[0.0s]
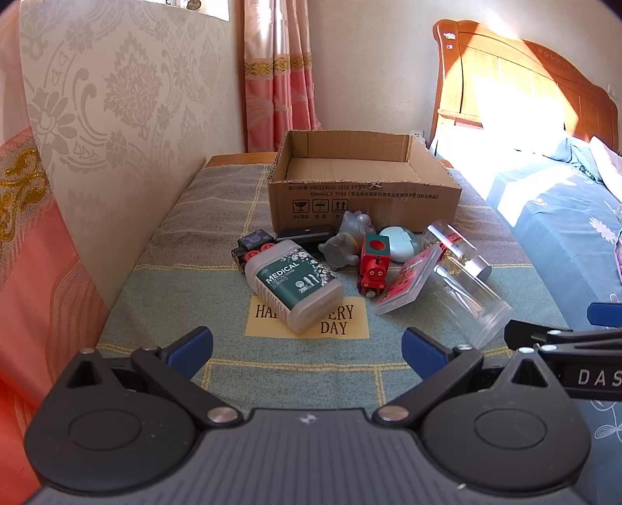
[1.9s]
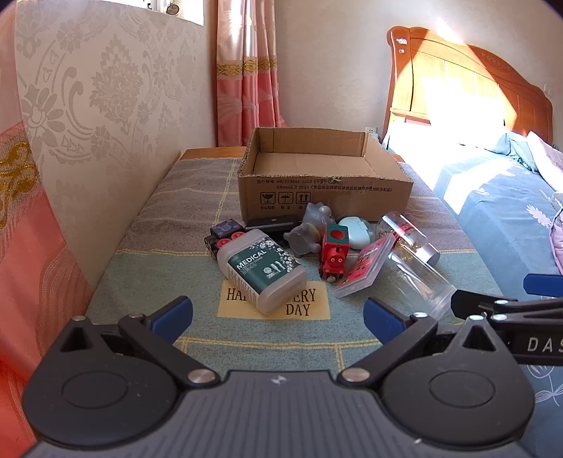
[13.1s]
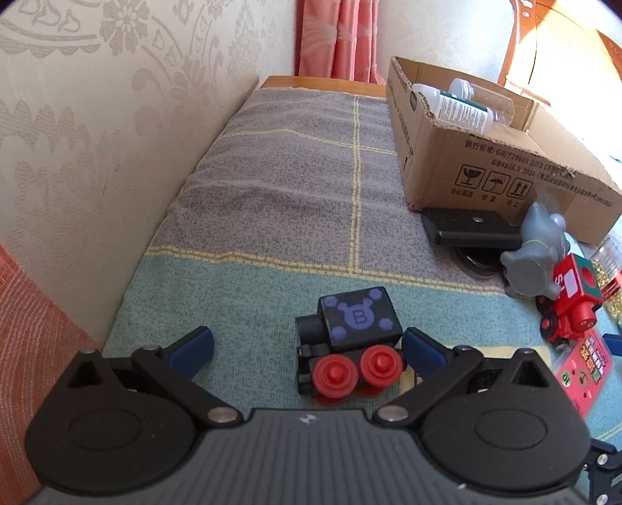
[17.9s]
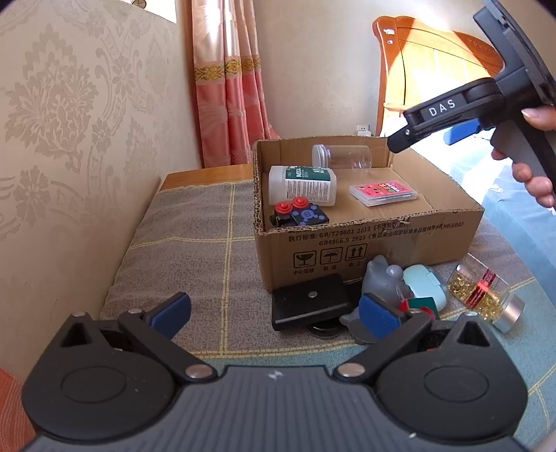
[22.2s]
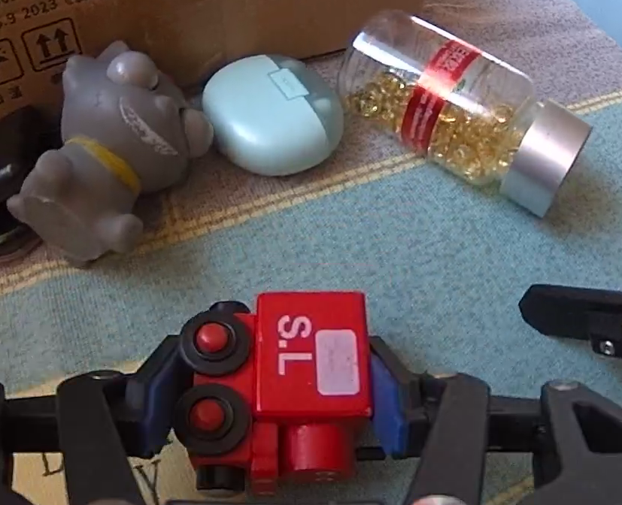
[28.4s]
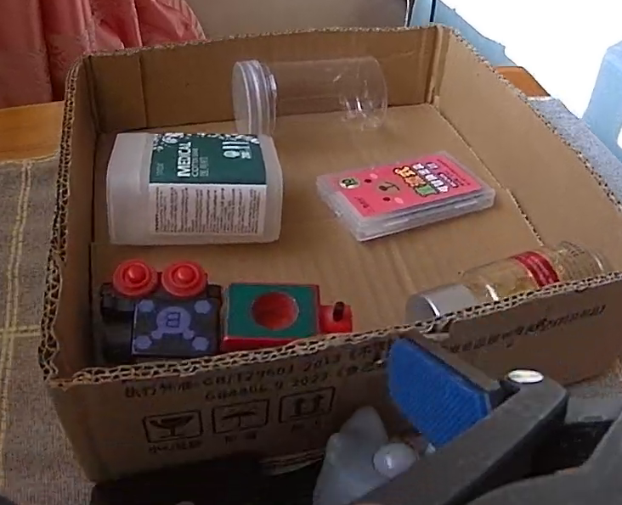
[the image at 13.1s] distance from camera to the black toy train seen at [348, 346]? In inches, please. Around 4.9 inches.
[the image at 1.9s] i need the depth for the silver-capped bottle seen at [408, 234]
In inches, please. Looks like 12.1 inches.
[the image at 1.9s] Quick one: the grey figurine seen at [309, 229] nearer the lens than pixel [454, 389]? No
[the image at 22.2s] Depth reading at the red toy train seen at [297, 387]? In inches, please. Roughly 5.0 inches.
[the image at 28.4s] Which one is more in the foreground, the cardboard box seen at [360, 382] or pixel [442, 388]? That would be pixel [442, 388].
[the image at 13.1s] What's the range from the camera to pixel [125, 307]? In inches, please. Close to 6.0 inches.
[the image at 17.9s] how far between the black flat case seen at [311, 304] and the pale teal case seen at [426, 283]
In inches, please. It comes to 4.7 inches.
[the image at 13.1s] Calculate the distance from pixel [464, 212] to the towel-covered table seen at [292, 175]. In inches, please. Estimated: 5.5 inches.
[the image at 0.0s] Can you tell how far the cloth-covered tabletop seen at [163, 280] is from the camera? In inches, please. Approximately 12.7 inches.
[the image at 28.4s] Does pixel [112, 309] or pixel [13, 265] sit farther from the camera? That would be pixel [13, 265].
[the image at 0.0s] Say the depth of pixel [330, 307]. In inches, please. 11.0 inches from the camera.
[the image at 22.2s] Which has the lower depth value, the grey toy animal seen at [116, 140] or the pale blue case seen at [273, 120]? That's the grey toy animal.
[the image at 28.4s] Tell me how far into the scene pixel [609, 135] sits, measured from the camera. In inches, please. I'd estimate 34.1 inches.
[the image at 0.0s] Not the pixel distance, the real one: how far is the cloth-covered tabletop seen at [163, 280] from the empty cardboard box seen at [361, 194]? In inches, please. About 10.4 inches apart.
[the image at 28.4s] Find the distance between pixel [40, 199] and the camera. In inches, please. 14.2 inches, roughly.
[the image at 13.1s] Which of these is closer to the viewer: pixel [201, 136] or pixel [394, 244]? Pixel [394, 244], it seems.
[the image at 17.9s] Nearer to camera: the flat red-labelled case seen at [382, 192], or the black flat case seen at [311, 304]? the black flat case
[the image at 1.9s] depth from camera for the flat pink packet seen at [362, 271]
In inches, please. I'd say 10.4 inches.
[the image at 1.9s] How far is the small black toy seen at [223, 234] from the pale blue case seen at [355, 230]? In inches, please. Around 6.8 inches.
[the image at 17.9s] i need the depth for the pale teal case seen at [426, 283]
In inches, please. The pale teal case seen at [426, 283] sits about 8.7 inches away.
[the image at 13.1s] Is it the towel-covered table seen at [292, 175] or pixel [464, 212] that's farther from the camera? That's the towel-covered table seen at [292, 175].
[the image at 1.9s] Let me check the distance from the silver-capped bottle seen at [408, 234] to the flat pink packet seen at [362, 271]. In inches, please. Approximately 3.8 inches.
